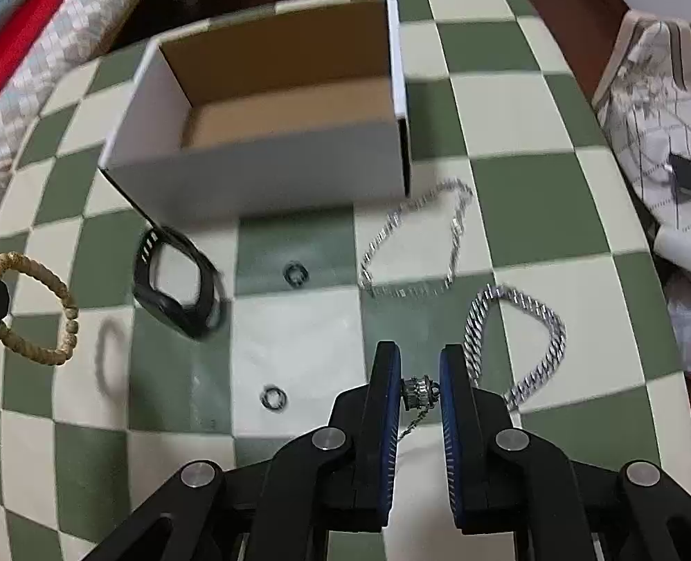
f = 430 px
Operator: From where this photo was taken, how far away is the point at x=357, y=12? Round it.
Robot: 25 cm
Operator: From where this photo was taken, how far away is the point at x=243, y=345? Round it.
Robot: 24 cm
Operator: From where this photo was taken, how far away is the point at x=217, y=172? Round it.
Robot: 23 cm
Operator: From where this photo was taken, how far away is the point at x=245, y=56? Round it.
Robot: 28 cm
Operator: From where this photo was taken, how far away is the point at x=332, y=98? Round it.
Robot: 30 cm
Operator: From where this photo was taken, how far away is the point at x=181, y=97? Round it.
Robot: 31 cm
